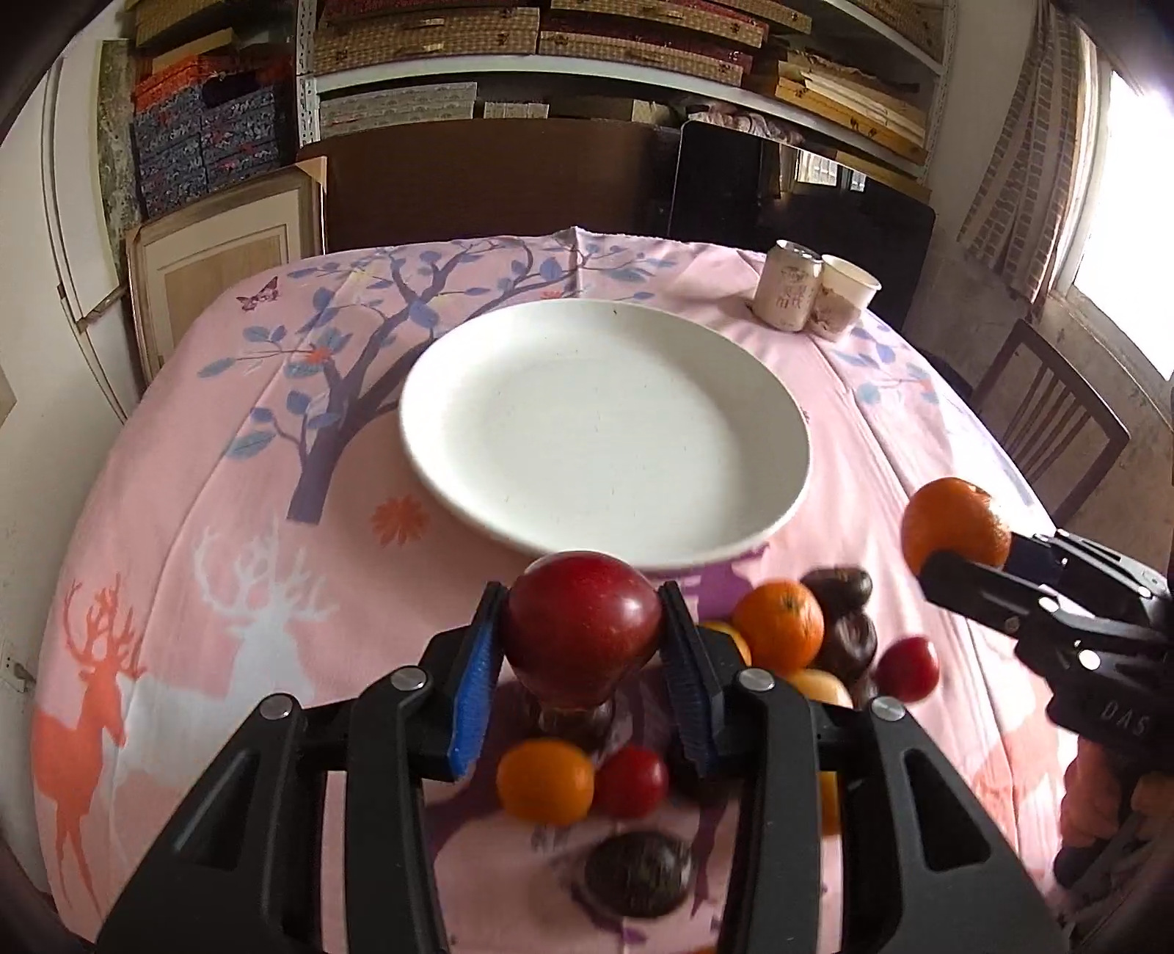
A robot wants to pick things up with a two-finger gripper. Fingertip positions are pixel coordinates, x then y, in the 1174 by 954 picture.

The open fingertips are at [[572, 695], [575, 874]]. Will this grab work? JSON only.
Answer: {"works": false, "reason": "blocked"}

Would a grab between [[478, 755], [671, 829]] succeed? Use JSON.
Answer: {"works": true}

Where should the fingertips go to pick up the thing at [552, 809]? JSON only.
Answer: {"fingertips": [[481, 777], [679, 790]]}

